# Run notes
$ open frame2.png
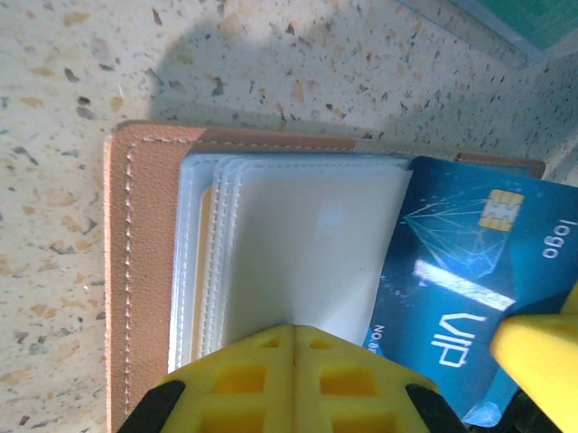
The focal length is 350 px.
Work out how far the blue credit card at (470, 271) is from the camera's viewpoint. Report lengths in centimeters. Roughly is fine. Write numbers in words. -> Ten centimetres
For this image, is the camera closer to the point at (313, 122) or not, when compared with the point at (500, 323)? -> Yes
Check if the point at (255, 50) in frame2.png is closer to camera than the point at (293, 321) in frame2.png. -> Yes
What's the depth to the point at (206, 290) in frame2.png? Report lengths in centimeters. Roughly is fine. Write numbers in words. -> Eight centimetres
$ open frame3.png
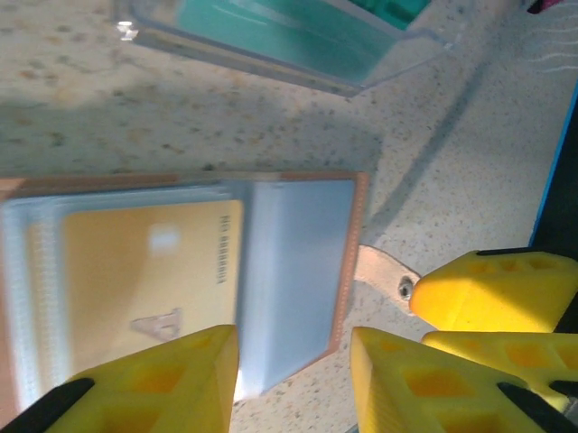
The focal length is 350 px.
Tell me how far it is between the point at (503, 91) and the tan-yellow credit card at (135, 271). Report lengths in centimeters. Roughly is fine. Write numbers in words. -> Thirty-two centimetres
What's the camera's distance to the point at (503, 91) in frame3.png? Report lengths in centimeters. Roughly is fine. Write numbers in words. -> Twenty-nine centimetres
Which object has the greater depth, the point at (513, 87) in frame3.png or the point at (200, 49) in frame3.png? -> The point at (513, 87) in frame3.png
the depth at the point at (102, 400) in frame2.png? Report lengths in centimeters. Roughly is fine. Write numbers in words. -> Eight centimetres
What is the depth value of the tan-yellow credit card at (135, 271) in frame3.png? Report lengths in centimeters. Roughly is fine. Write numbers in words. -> Ten centimetres
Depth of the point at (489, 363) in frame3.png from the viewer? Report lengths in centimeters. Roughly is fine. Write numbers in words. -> Ten centimetres
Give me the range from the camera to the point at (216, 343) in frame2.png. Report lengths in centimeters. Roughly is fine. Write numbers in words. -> Eight centimetres
